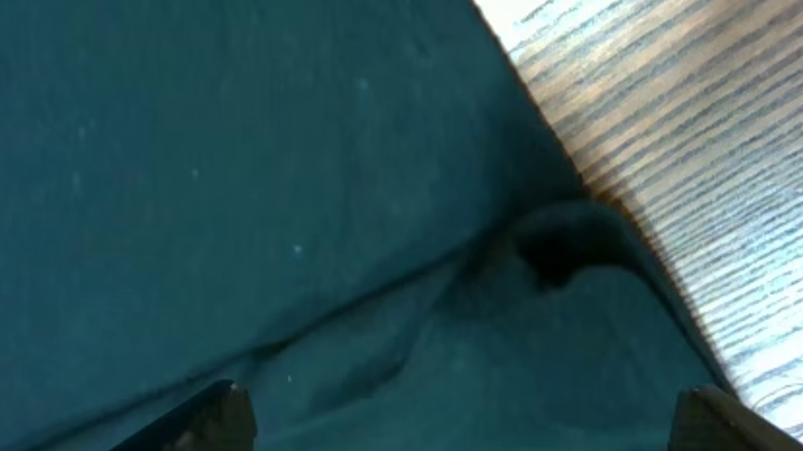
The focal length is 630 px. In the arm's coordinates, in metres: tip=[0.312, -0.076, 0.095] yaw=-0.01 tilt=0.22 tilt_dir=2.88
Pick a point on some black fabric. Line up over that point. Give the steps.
Black fabric: at (202, 144)
Where the gripper would land: (536, 181)
Error right in the picture ≈ -0.114 m
Error up in the picture ≈ 0.003 m
Picture right, in the arm's axes = (cos(yaw), sin(yaw)) = (cos(-0.01), sin(-0.01)) = (1.000, -0.010)
Picture up, in the arm's axes = (-sin(yaw), cos(yaw)) = (0.010, 1.000)
Move = error right * picture right + error up * picture up = -0.114 * (1.000, -0.010) + 0.003 * (0.010, 1.000) = (-0.114, 0.004) m
Goal = tip + move = (0.312, -0.076) + (-0.114, 0.004) = (0.198, -0.072) m
Distance to move = sqrt((-0.114)^2 + 0.004^2) = 0.114 m
Lined up before the move (within 0.02 m)? 0.114 >= 0.02, so no
